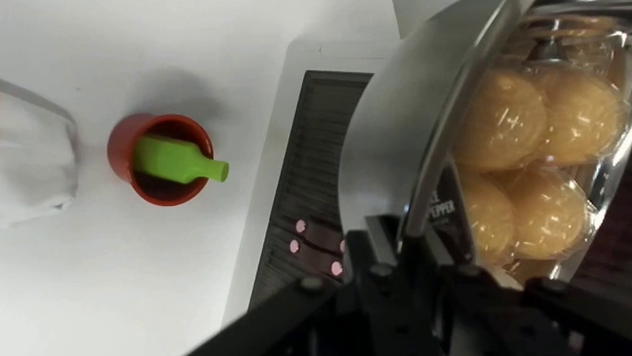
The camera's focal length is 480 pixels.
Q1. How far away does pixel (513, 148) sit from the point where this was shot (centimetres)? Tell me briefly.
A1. The estimated depth of pixel (513, 148) from the camera is 19.4 cm.

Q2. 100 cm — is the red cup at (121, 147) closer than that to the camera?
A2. Yes

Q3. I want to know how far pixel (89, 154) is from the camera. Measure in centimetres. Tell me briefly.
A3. From the viewpoint of this photo, pixel (89, 154) is 48.8 cm away.

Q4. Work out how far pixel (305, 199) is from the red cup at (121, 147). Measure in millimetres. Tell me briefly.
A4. The direct distance between pixel (305, 199) and the red cup at (121, 147) works out to 210 mm.

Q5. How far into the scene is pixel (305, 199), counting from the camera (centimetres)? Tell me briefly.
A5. Pixel (305, 199) is at a depth of 56.8 cm.

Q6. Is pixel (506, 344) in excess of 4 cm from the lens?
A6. Yes

